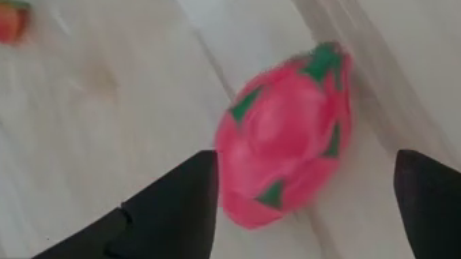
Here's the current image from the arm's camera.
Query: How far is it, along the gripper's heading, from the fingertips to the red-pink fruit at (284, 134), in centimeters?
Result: I'd say 3.9 centimeters.
